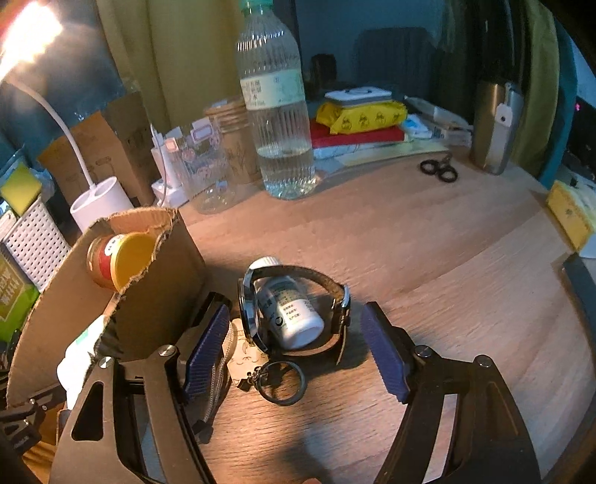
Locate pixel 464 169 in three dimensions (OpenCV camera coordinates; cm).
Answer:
(26.3, -11.5, 27.1)

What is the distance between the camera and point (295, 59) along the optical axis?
160 millimetres

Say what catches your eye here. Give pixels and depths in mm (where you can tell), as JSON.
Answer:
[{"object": "small white bottle", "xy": [294, 312], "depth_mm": 127}, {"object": "steel flask", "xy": [493, 126]}, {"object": "water bottle", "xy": [277, 111]}, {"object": "key ring", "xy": [283, 381]}, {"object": "box", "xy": [156, 298], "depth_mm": 120}, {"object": "wristwatch", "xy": [247, 309], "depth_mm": 113}]

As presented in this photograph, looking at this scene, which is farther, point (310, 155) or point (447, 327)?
point (310, 155)

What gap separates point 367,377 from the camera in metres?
0.120

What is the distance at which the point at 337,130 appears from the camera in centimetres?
29.2

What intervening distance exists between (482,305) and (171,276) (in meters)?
0.233

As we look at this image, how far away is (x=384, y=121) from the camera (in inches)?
11.51

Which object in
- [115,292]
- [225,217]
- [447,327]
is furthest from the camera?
[225,217]

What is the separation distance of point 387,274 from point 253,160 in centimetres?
20.3

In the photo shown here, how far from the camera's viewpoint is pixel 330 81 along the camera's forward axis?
0.410m

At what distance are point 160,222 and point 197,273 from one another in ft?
0.168

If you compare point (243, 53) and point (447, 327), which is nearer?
point (447, 327)

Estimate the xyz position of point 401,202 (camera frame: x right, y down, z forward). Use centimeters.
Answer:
(11.8, -4.5, 23.2)

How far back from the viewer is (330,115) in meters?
0.296

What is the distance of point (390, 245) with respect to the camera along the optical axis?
0.194m

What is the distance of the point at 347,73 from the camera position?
1.330 ft
